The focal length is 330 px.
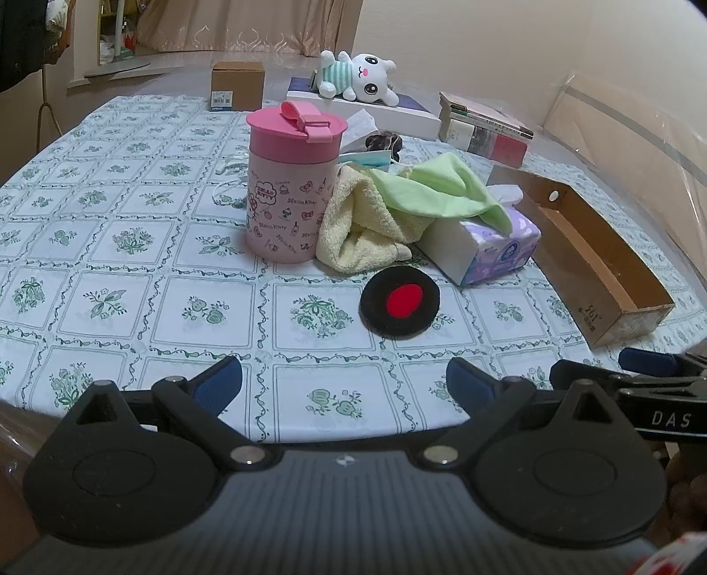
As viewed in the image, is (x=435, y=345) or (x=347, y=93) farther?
(x=347, y=93)

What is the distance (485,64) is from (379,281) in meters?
1.685

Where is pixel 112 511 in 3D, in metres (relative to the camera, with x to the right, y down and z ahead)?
(-0.041, 0.040, 0.036)

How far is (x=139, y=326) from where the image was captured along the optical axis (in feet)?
0.770

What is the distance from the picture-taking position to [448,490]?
49mm

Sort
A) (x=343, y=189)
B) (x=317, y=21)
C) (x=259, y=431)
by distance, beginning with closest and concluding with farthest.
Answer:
1. (x=259, y=431)
2. (x=343, y=189)
3. (x=317, y=21)

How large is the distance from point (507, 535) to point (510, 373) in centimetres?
27.3

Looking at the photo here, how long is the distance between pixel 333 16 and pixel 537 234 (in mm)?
2059

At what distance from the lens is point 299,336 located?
26.6cm

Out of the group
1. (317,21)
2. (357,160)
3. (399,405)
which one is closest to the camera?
(399,405)

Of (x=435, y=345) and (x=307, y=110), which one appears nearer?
(x=307, y=110)

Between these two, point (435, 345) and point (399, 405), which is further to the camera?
point (435, 345)

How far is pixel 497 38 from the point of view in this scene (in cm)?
123.3

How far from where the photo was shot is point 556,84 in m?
1.398

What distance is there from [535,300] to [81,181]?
0.654 m

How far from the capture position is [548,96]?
4.789ft

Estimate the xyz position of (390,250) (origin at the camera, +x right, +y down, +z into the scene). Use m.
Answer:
(0.047, -0.031, 0.339)

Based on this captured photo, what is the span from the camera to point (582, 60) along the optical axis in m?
1.230

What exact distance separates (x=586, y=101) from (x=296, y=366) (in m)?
2.001

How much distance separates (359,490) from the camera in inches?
2.01

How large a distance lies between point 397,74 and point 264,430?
5.368 ft

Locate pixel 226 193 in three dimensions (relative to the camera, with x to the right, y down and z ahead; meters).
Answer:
(-0.153, -0.112, 0.397)

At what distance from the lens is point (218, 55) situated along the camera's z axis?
1.566 m
